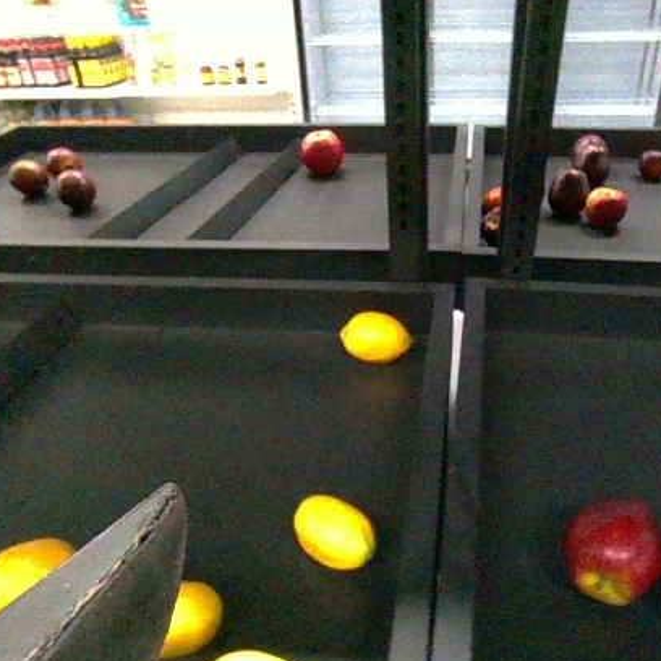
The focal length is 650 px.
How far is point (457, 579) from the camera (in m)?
0.465
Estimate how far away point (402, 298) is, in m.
0.862
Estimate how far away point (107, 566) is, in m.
0.078
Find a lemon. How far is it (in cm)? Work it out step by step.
Location: (332, 528)
Edge pixels: (295, 514), (374, 553)
Span in pixels = sqrt((374 - 295)^2 + (553 - 514)^2) = 88 px
Actual span ≈ 7.8 cm
Depth = focal length * actual span / span in pixels = 650 * 7.8 / 88 = 57.6 cm
